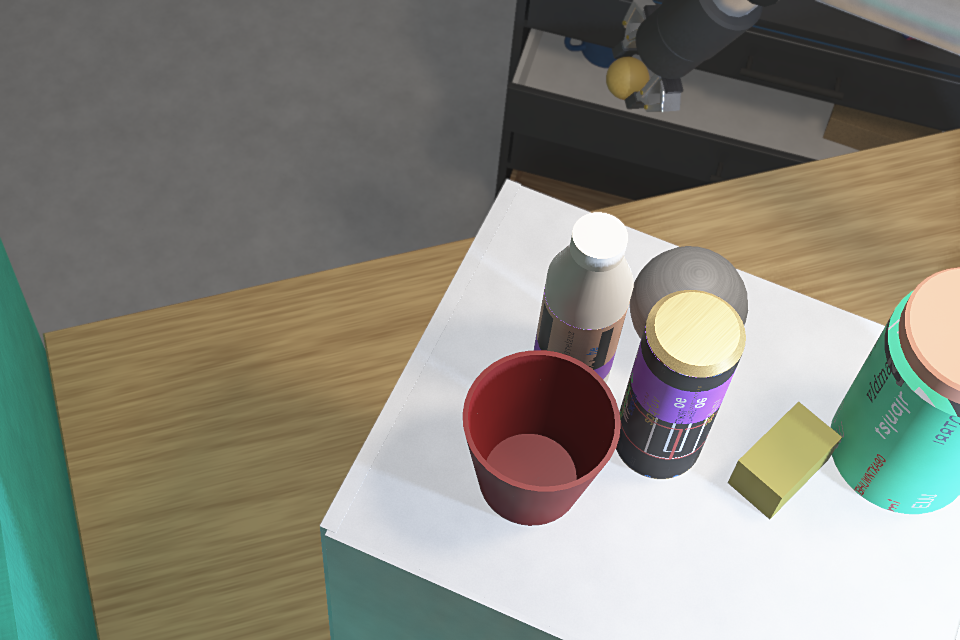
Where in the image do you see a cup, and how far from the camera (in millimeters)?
(538, 433), 868 millimeters

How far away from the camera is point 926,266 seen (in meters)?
1.454

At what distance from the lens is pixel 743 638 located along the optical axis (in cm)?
81.5

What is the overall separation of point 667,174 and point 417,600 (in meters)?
1.567

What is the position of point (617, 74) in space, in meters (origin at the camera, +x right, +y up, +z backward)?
(0.134, 0.240, -1.418)

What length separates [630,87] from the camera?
141.8cm

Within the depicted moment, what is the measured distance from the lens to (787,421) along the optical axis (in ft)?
2.796

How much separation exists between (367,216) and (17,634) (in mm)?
1730

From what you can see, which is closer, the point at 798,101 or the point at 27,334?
the point at 27,334

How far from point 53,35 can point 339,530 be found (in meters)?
2.096

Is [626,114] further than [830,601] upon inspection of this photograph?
Yes

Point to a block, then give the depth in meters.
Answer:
(784,460), 0.839 meters

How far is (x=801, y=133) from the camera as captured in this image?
2.208 m

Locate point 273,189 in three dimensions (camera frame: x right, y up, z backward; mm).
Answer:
(-362, 228, -2544)

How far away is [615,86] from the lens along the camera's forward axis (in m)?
1.422

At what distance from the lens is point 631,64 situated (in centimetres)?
141.8

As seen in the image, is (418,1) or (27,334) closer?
(27,334)

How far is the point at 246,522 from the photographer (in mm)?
1272

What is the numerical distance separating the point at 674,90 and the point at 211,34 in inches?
61.14
